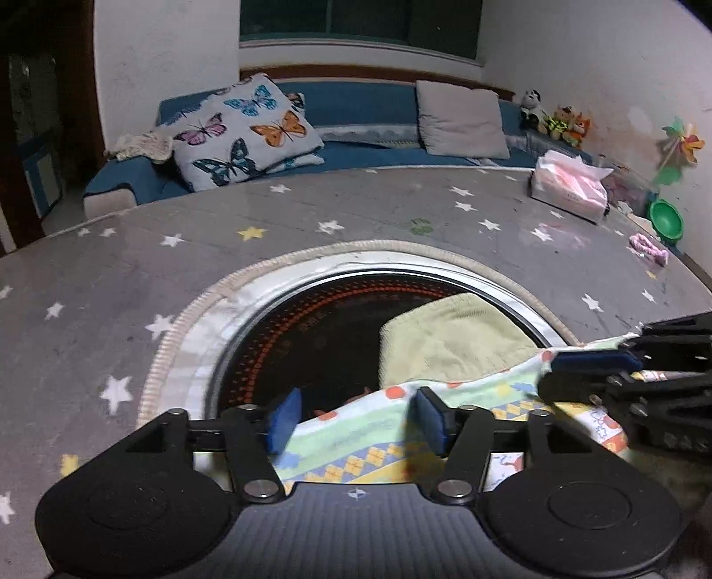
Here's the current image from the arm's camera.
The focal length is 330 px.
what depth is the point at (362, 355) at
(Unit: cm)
21.0 cm or so.
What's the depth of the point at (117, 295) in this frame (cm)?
22.6 cm.
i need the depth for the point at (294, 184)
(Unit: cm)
Roughly 39.3 cm.
